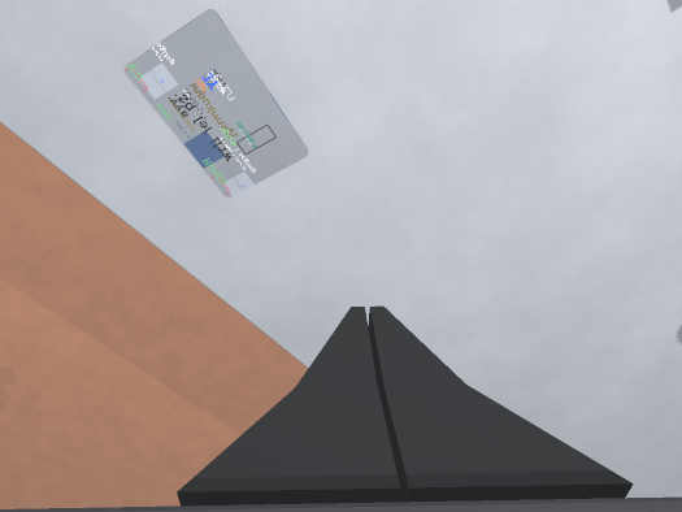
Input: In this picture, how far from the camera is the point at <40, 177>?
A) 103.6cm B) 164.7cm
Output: A)
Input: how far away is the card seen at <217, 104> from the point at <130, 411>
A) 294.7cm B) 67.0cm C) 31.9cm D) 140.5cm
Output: D)
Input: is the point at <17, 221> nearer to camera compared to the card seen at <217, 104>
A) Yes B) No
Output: B)
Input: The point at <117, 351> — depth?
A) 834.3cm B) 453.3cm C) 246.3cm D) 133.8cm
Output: D)
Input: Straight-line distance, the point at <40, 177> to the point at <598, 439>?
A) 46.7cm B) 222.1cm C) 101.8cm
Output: C)
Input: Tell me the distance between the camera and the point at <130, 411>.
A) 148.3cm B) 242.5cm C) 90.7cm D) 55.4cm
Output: A)
